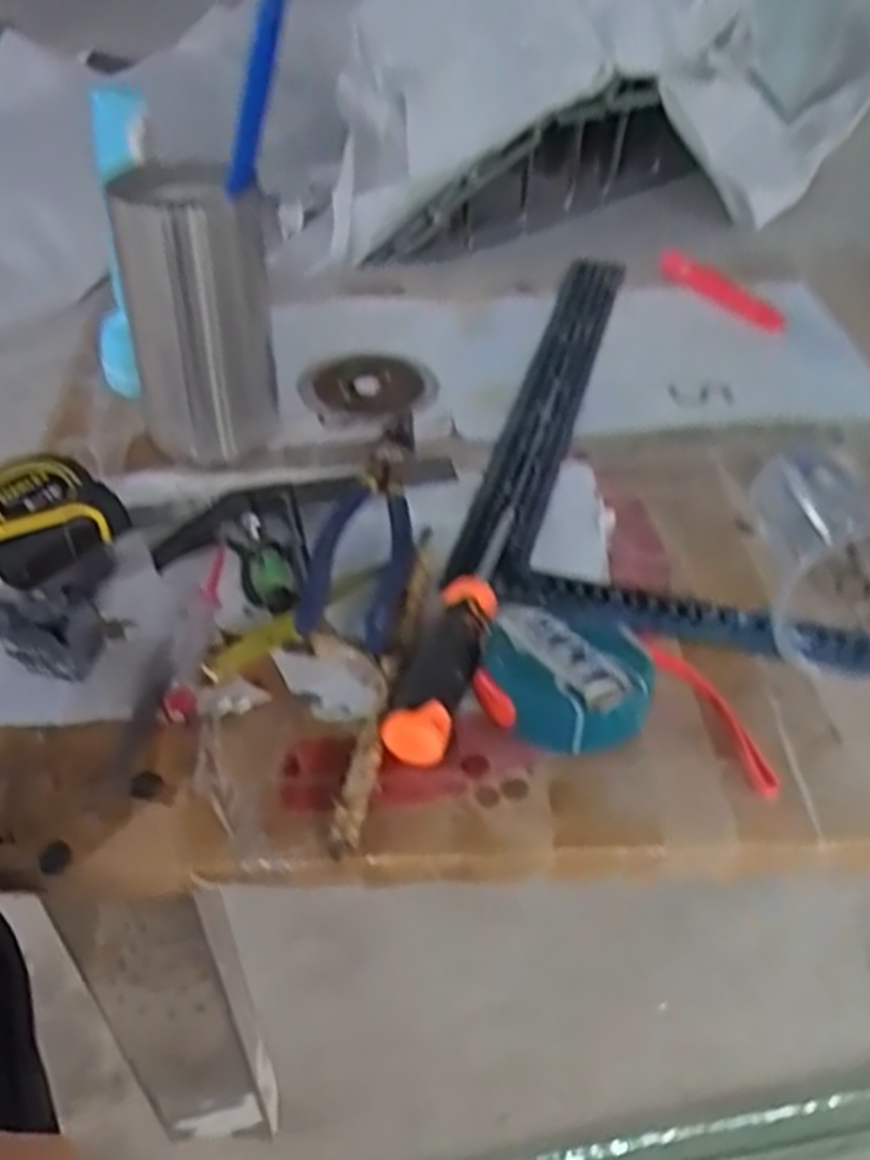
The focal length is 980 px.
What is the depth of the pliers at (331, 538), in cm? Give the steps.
Edge pixels: (400, 463), (303, 637)
Actual span parallel to the image plane ≈ 11.0 cm
Apparent span = √((400 - 303)² + (637 - 463)²) = 199 px
Distance = focal length · actual span / apparent span = 980 · 11.0 / 199 = 54.2 cm
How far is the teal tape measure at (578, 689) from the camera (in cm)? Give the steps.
Edge pixels: (482, 668), (655, 670)
Actual span parallel to the image plane ≈ 8.1 cm
Apparent span = √((655 - 482)² + (670 - 668)²) = 173 px
Distance = focal length · actual span / apparent span = 980 · 8.1 / 173 = 45.9 cm
